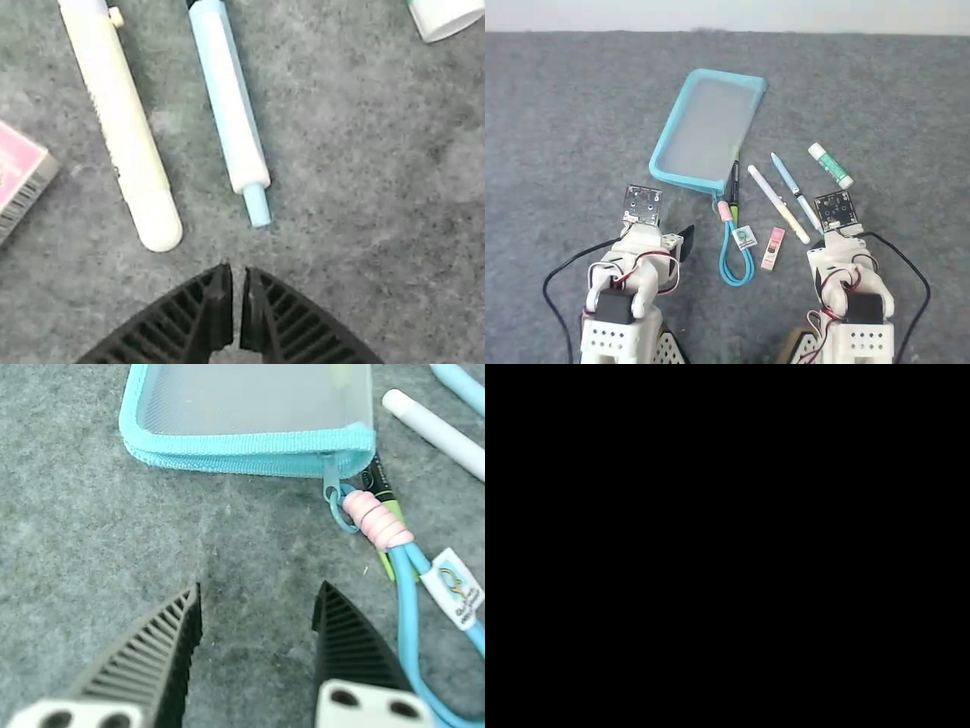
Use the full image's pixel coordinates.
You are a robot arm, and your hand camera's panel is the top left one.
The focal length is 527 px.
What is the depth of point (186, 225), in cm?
14.5
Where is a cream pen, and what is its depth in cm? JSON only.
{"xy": [109, 92], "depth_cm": 13.8}
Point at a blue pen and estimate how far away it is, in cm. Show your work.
Pixel: (219, 68)
Endpoints: (204, 74), (240, 65)
Span in the image = sqrt((240 - 204)^2 + (74 - 65)^2) = 37 px
True span ≈ 1.0 cm
Distance = focal length * true span / span in the image = 527 * 1.0 / 37 = 14.2 cm
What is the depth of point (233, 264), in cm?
14.5
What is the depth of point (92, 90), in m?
0.139
